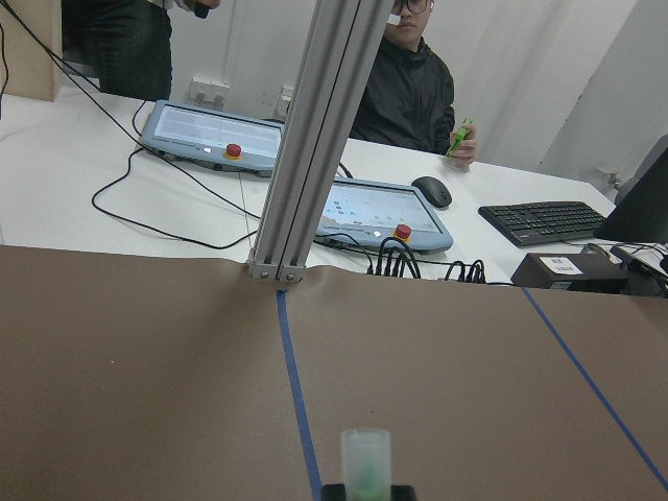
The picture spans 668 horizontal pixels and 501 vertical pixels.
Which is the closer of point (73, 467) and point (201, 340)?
point (73, 467)

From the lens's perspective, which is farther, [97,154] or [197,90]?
[197,90]

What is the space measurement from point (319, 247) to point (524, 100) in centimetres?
185.4

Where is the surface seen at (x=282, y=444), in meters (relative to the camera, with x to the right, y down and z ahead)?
(-0.046, 0.170, 0.430)

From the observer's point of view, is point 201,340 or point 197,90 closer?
point 201,340

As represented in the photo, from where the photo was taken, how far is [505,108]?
2.40 m

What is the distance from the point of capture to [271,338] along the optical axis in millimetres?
523

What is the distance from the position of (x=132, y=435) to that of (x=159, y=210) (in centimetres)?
49.5

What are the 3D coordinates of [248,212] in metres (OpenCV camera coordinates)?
(-0.157, -0.074, 0.890)

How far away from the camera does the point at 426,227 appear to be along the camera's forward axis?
0.98 metres

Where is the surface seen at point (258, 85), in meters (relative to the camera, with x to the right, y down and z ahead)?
(-0.371, -0.821, 2.372)

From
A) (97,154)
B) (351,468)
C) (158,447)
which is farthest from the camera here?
(97,154)

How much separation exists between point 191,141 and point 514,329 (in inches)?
27.49

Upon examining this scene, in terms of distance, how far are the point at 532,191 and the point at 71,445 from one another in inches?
51.86

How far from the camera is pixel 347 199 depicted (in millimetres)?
974

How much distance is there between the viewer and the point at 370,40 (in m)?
0.44

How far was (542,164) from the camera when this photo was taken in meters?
2.26

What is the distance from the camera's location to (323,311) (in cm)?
58.0

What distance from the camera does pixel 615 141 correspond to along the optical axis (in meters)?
2.23

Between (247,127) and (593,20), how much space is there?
1.69 metres

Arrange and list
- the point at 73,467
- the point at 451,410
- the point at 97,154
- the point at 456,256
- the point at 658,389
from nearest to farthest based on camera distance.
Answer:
the point at 73,467, the point at 451,410, the point at 658,389, the point at 97,154, the point at 456,256

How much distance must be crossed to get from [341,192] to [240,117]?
1.093ft

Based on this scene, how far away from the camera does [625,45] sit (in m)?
1.96
